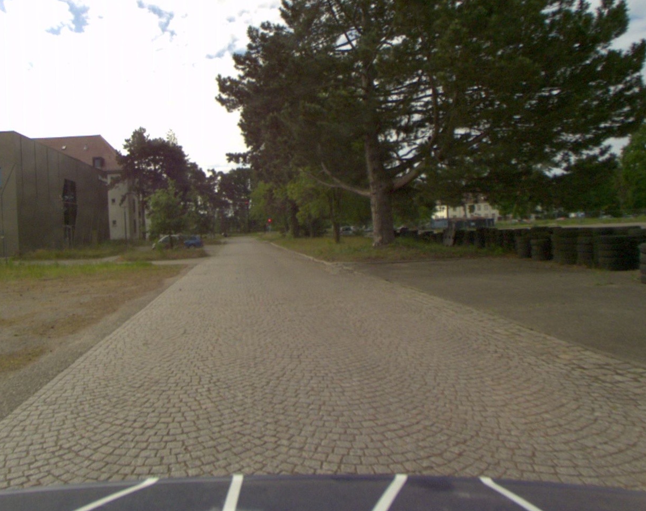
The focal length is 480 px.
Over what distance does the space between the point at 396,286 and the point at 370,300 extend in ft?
8.26

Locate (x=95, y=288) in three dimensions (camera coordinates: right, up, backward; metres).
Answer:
(-7.39, -1.09, -14.52)

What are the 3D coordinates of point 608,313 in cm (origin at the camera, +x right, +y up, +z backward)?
(473, -97, -940)

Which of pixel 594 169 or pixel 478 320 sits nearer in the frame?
pixel 478 320

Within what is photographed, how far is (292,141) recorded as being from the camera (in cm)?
1903

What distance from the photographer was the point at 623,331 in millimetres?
8094

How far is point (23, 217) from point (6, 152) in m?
5.24

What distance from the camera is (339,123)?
765 inches

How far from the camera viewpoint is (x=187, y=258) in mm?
30013

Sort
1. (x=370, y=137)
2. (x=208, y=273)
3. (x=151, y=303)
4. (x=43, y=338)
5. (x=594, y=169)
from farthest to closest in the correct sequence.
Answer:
(x=370, y=137), (x=594, y=169), (x=208, y=273), (x=151, y=303), (x=43, y=338)

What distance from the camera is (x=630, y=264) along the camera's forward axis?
14848 millimetres

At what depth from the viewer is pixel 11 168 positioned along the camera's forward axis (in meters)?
33.8

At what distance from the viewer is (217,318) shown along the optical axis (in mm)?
9116

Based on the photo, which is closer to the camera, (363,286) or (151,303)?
(151,303)

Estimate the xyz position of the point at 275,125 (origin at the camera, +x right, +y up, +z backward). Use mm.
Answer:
(-1871, 4732, -17376)

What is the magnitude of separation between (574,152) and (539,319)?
12.1 meters

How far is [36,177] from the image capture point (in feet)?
122

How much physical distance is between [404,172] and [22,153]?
98.7 feet

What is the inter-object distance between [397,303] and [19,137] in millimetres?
35986

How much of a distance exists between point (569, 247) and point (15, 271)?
23.0 metres

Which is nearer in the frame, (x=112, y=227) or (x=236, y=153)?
(x=236, y=153)

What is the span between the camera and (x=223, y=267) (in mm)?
21716

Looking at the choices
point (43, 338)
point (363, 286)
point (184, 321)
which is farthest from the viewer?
point (363, 286)
